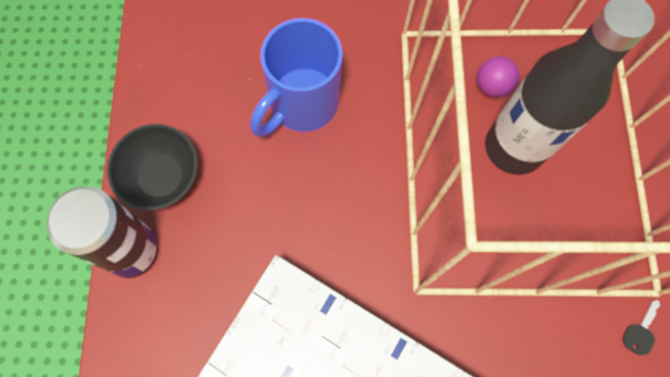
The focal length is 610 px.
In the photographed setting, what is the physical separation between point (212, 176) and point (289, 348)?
0.191 meters

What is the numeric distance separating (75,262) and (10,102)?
40.7cm

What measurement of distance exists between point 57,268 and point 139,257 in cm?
80.3

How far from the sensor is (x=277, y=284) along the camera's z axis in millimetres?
510

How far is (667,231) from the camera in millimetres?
586

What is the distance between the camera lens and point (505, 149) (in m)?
0.561

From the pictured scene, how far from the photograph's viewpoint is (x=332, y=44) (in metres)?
0.545

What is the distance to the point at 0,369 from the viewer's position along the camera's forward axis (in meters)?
1.151

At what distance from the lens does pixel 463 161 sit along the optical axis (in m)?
0.366

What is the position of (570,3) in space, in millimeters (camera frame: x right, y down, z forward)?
(248, -195, 653)

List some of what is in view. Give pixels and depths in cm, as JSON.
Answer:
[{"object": "mug", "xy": [300, 67], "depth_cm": 61.7}, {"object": "bottle", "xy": [565, 88], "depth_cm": 44.7}, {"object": "ball", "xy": [498, 76], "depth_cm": 58.6}, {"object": "can", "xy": [102, 232], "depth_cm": 43.8}]

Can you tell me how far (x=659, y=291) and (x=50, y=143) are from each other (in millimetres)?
1175

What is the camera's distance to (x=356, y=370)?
1.614ft

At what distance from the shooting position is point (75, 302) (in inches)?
46.86

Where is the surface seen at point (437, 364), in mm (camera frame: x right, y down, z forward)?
(82, 140, 495)
